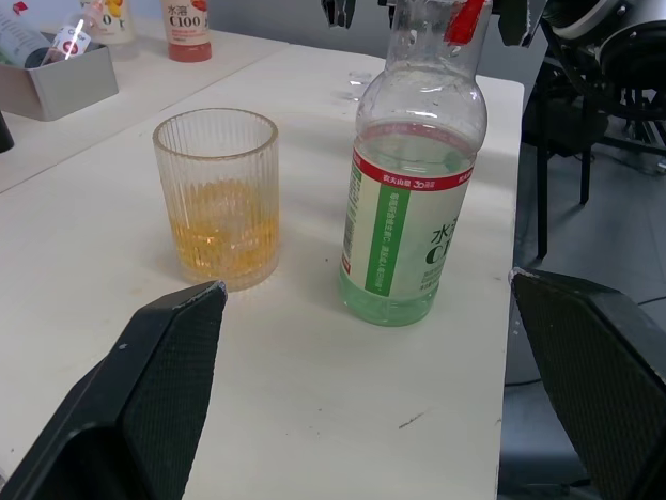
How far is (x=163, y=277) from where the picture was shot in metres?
0.273

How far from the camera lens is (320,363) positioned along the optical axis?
8.94 inches

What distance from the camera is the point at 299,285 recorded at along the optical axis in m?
0.276

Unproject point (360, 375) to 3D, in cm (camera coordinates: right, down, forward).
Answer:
(1.5, 6.7, 22.3)

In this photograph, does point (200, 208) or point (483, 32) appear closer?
point (483, 32)

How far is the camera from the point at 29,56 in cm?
46.1

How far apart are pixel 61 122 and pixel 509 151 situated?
18.73 inches

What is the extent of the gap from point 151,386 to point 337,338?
0.184 m

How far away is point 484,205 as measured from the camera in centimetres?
36.2

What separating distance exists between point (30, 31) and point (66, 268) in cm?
37.2

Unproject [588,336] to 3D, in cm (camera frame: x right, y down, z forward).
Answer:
(4.4, 1.5, 7.2)

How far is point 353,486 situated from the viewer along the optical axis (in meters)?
0.179

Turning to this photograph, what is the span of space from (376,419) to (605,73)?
30.4 cm

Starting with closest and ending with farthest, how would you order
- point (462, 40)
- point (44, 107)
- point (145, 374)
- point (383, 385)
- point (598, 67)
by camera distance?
point (145, 374), point (462, 40), point (383, 385), point (598, 67), point (44, 107)

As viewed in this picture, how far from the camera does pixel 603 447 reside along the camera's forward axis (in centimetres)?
6.9

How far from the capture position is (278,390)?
21.4 cm

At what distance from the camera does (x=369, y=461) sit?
0.189m

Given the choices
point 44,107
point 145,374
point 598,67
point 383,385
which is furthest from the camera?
point 44,107

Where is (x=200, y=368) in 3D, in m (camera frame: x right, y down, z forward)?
(-0.026, 0.023, 0.081)

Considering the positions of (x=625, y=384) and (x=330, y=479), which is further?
(x=330, y=479)

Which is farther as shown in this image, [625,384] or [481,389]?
[481,389]
